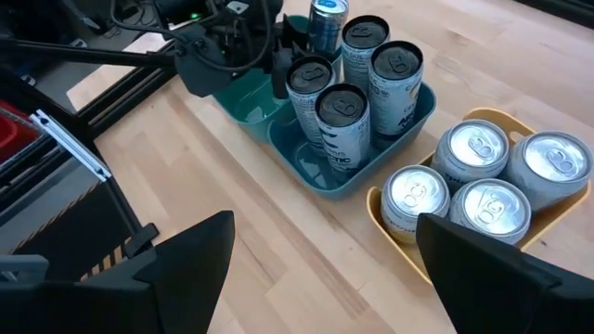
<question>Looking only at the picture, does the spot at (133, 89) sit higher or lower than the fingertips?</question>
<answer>The spot at (133, 89) is higher in the picture.</answer>
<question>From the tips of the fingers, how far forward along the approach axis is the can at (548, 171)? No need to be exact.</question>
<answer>About 0.16 metres, forward only.</answer>
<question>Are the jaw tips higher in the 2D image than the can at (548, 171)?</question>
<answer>Nope.</answer>
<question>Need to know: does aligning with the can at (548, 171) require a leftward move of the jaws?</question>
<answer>nope</answer>
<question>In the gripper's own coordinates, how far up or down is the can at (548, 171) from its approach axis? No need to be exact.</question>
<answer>Shift 0.04 metres down.</answer>
